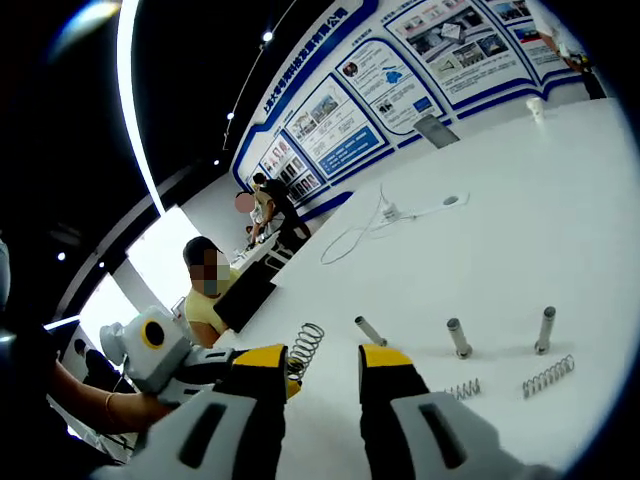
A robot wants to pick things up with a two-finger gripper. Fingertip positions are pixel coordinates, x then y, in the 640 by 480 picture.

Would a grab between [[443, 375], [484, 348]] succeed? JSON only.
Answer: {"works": false, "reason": "misses"}

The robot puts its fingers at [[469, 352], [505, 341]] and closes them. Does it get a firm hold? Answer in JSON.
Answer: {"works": false, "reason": "finger_hits_object"}

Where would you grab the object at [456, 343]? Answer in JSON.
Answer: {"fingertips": [[442, 345], [477, 335]]}

